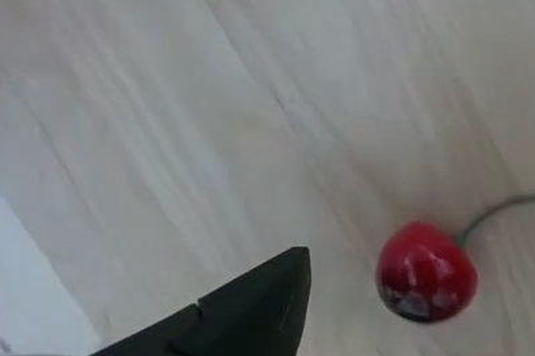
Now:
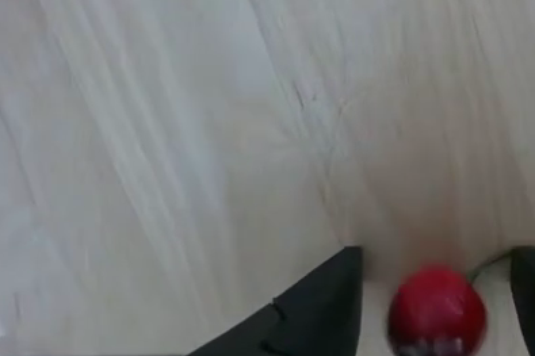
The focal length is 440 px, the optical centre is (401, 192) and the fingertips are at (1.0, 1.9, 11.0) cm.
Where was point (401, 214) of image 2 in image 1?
[388, 189]
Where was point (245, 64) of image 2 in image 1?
[231, 83]
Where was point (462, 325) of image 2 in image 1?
[451, 277]
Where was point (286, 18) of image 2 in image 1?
[255, 37]
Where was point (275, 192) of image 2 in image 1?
[277, 187]
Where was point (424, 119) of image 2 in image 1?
[390, 102]
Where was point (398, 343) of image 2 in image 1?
[394, 298]
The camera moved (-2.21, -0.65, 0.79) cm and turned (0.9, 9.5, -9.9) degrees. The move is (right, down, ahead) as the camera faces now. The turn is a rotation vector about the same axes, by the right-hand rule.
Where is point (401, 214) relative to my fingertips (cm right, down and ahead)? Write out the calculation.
Match in image 1: (388, 189)
Lens distortion: small
Without the rotation = (388, 189) rotated by (-0.9, -9.5, 9.9) degrees = (314, 187)
Disparity in x = 314 − 401 = -87 px
Pixels from centre = 314 − 401 = -87 px
Depth = (focal length × move right − pixels from centre × move ahead) ÷ disparity = (440 × (-2.21) − (-87) × 0.79) ÷ (-87) = (-972.4 − (-68.73)) ÷ (-87) = -903.67 ÷ (-87) = 10.4 cm
Right of the camera = (x − centre x) × depth ÷ focal length = (401 − 401) × 10.4 ÷ 440 = 0.0 cm
Down from the camera = (y − centre y) × depth ÷ focal length = (214 − 192) × 10.4 ÷ 440 = 0.5 cm
From the fingertips = (right, down, depth) − fingertips = (0.0, 0.5, 10.4) − (1.0, 1.9, 11.0) = (-1.0, -1.4, -0.6) cm
Between the fingers? maybe
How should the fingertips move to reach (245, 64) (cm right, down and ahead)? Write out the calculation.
Match in image 1: (231, 83)
Lens distortion: small
Without the rotation = (231, 83) rotated by (-0.9, -9.5, 9.9) degrees = (165, 46)
Disparity in x = 165 − 245 = -80 px
Pixels from centre = 165 − 401 = -236 px
Depth = (focal length × move right − pixels from centre × move ahead) ÷ disparity = (440 × (-2.21) − (-236) × 0.79) ÷ (-80) = (-972.4 − (-186.44)) ÷ (-80) = -785.96 ÷ (-80) = 9.8 cm
Right of the camera = (x − centre x) × depth ÷ focal length = (245 − 401) × 9.8 ÷ 440 = -3.5 cm
Down from the camera = (y − centre y) × depth ÷ focal length = (64 − 192) × 9.8 ÷ 440 = -2.9 cm
From the fingertips = (right, down, depth) − fingertips = (-3.5, -2.9, 9.8) − (1.0, 1.9, 11.0) = (-4.5, -4.8, -1.2) cm
Between the fingers? no
